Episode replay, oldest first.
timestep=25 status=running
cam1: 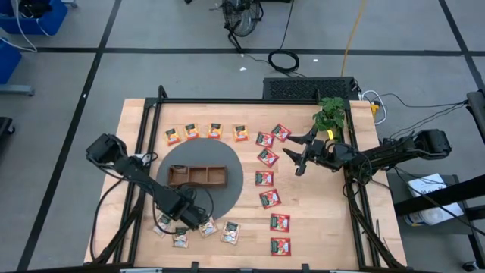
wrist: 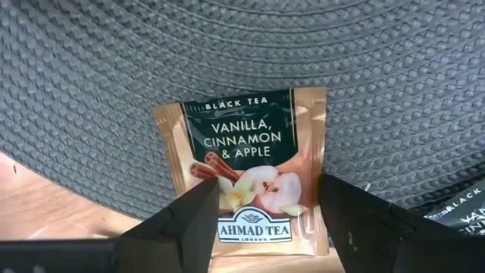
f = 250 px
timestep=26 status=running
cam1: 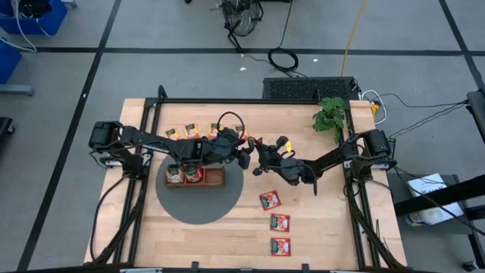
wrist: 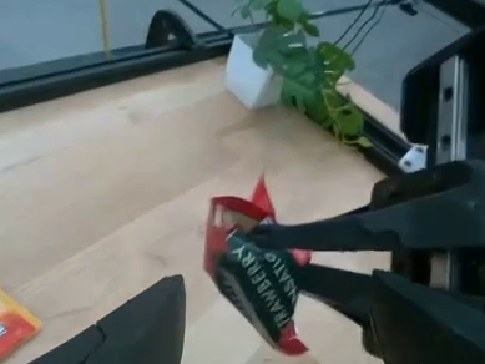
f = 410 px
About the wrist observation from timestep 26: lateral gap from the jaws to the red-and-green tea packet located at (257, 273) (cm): left by 0.4
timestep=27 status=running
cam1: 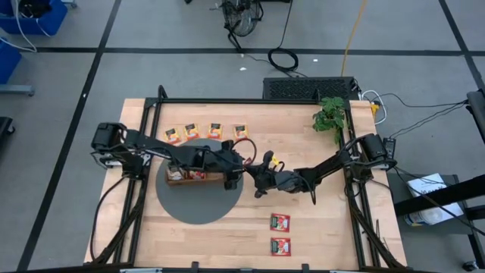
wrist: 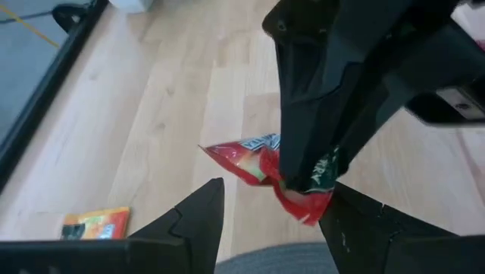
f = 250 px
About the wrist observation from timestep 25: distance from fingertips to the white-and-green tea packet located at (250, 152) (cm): 2.0
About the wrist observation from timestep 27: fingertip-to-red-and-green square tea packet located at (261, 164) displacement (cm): left by 0.3, up by 0.9, back by 0.2
